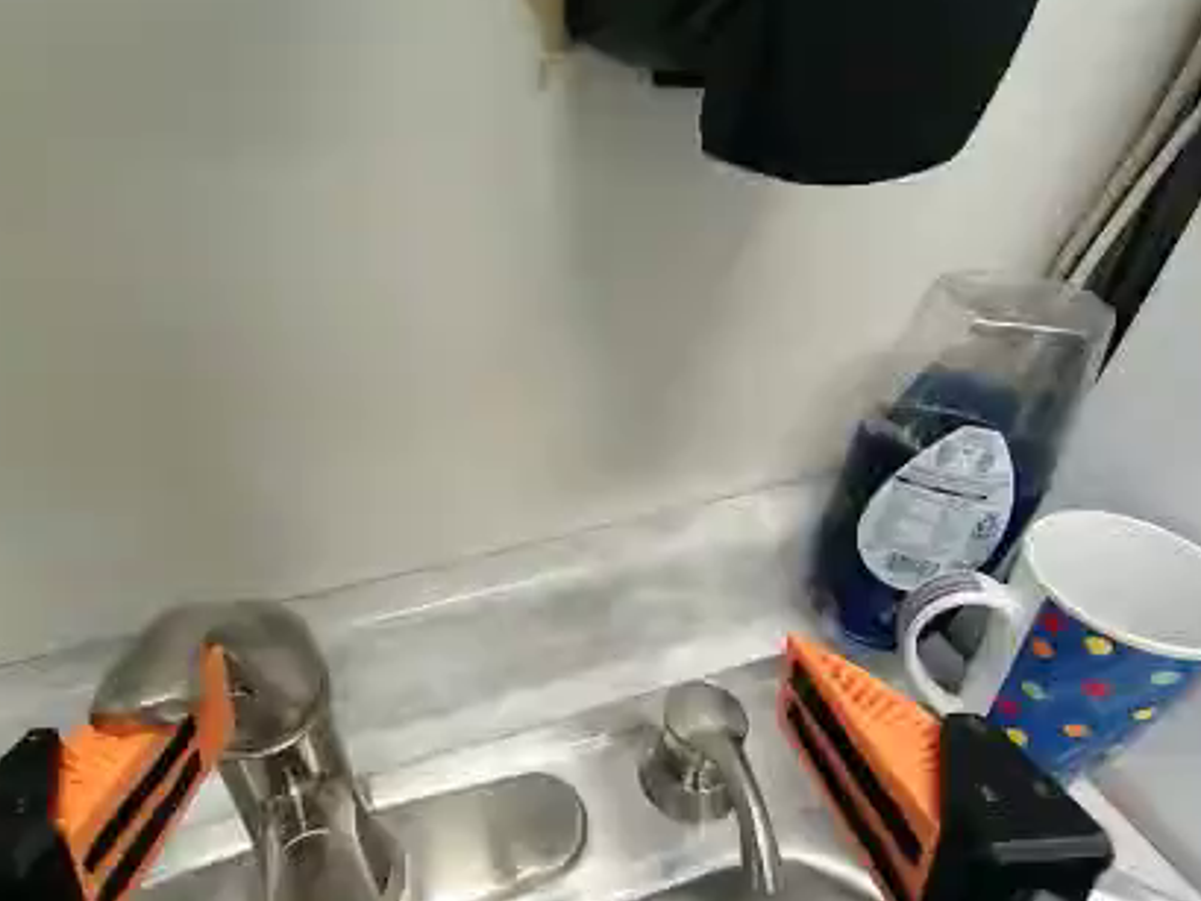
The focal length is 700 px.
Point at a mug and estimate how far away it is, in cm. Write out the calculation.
Pixel: (1111, 614)
Opposite edges: (1017, 558), (1146, 722)
Size in the image = √((1146 − 1017)² + (722 − 558)²) = 209 px
True size ≈ 8.7 cm
Distance from the camera = focal length × true size / size in the image = 700 × 8.7 / 209 = 29.1 cm
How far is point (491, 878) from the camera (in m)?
0.347
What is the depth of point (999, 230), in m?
0.348
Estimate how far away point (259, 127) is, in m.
0.230
